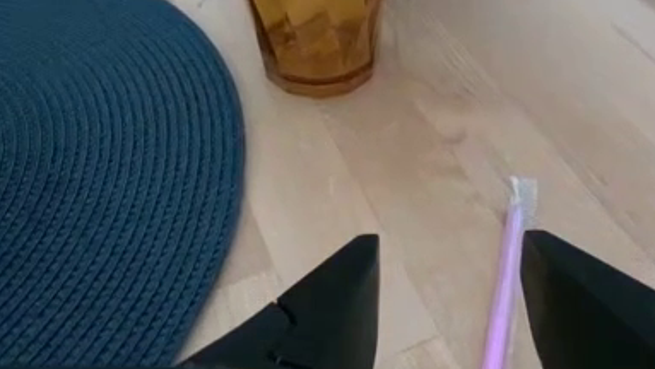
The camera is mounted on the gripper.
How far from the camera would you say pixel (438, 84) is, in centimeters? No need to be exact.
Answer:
28 centimeters
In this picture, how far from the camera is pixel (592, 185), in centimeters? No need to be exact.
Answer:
24 centimeters
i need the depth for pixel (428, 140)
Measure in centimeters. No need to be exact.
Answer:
26 centimeters
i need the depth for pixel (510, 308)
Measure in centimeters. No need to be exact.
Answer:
20 centimeters
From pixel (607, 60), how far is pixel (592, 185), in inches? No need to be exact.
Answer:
4 inches
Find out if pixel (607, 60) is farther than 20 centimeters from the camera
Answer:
Yes
